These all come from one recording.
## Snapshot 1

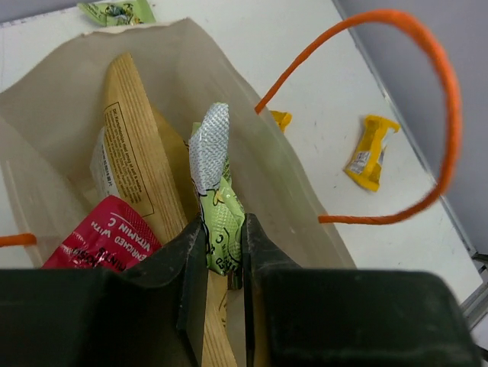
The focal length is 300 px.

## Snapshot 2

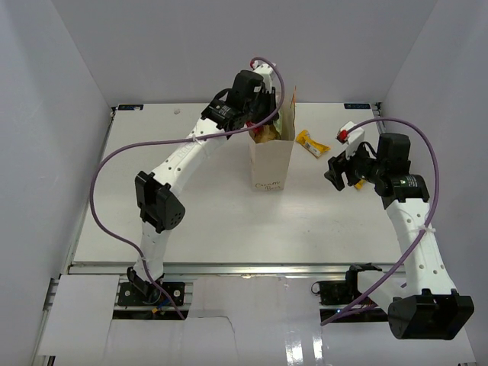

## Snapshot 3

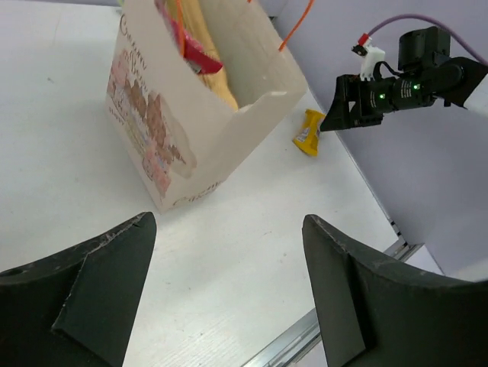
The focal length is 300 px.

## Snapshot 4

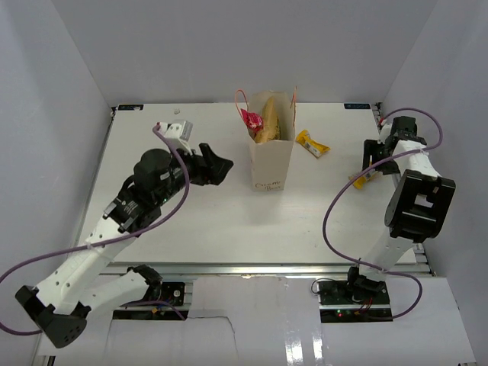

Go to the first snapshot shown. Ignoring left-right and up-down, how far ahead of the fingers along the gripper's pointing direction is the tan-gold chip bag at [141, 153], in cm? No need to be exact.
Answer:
Roughly 4 cm
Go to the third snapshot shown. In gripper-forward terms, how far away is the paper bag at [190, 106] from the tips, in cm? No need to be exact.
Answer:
Roughly 16 cm
